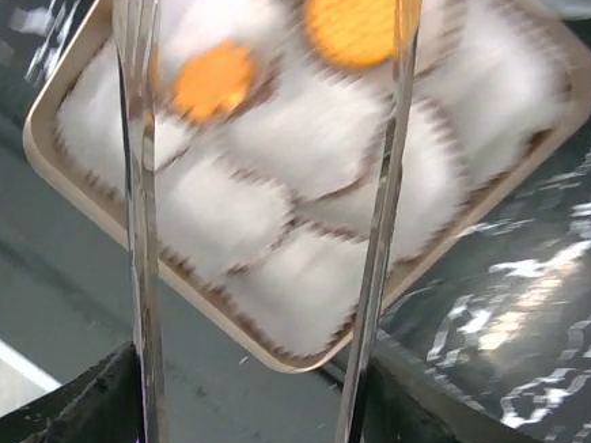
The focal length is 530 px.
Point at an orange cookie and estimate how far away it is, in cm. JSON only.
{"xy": [351, 4], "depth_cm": 23.9}
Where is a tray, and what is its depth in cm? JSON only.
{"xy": [46, 156], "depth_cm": 25.7}
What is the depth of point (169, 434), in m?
0.36
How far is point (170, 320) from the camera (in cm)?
32.7
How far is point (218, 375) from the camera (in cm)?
33.4
